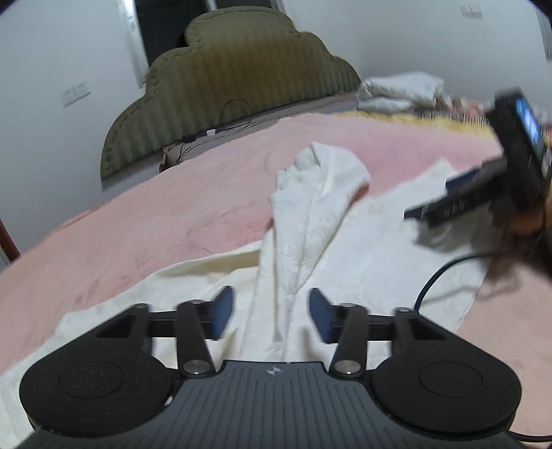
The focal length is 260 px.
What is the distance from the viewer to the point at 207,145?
106.3 cm

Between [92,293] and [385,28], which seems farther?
[385,28]

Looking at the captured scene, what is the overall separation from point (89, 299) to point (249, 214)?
243 millimetres

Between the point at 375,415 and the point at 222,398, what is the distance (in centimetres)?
3.5

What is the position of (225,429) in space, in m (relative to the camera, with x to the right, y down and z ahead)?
(-0.010, 0.040, 0.040)

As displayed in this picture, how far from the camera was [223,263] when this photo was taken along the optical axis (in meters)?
0.23

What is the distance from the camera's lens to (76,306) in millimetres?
246

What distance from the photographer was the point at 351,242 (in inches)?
9.54

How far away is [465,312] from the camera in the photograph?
0.483 ft

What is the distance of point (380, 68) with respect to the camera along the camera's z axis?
1.66 metres

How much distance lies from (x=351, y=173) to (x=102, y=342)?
0.32 meters

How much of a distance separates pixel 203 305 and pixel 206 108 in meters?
1.49

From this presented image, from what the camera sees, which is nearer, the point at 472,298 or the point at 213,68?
the point at 472,298

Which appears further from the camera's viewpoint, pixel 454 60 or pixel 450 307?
pixel 454 60

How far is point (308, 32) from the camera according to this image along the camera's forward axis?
146.5 cm

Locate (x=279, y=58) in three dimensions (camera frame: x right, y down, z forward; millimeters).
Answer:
(40, -1156, 1439)

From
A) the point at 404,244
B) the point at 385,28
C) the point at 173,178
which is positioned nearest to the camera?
the point at 404,244

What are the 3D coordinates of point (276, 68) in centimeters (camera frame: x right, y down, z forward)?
(1.4, -107.3, 145.6)

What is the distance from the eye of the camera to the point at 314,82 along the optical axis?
1637 mm

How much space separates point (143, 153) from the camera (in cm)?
123.7

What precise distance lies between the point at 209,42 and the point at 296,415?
5.459 feet

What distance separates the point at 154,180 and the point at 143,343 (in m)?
0.65

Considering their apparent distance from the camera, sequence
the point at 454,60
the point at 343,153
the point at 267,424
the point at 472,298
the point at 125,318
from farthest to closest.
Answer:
1. the point at 454,60
2. the point at 343,153
3. the point at 472,298
4. the point at 125,318
5. the point at 267,424
